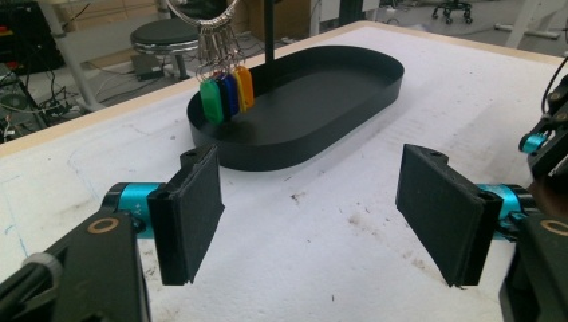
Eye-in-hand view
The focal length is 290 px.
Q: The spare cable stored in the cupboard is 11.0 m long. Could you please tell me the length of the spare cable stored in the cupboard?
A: 11.0 m
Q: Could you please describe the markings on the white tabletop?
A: Dark smudges and scuffs
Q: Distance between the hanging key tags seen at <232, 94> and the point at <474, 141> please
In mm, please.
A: 253
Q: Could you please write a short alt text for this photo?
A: Colourful key tags hang by a black oval tray on a white table, with two black gripper fingers in front.
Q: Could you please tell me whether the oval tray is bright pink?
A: No, the oval tray is black.
